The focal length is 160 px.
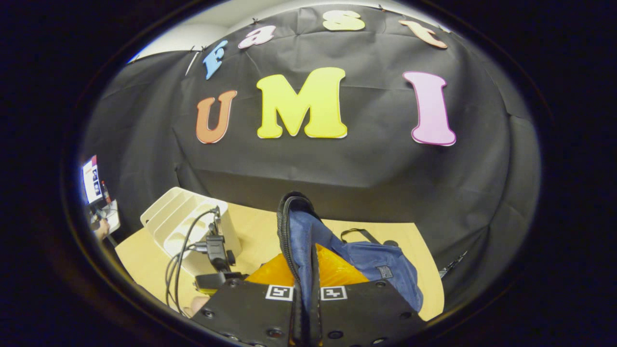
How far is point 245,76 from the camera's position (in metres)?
0.514

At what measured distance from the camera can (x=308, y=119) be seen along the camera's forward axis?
50.3 centimetres

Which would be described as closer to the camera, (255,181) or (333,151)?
(333,151)

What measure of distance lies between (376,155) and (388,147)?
0.161 ft

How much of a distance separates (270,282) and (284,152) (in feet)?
1.729

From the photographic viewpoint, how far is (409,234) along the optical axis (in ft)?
1.497

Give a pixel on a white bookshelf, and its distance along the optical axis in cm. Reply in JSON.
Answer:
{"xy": [185, 226], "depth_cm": 26.0}

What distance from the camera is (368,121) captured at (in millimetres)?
435

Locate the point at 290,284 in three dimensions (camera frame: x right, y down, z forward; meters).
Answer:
(-0.012, 0.076, 0.075)

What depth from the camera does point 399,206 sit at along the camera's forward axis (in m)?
0.494

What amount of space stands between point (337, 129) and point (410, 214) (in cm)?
46.3

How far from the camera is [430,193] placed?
16.80 inches

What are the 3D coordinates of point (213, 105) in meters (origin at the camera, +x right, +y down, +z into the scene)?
(-0.494, -0.420, 0.597)

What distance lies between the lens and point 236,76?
1.709ft

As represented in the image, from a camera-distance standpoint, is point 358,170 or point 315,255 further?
point 358,170

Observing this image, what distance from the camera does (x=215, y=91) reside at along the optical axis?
57.2cm

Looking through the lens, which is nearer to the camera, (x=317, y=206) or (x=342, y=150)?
(x=342, y=150)

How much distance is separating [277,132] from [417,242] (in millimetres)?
702
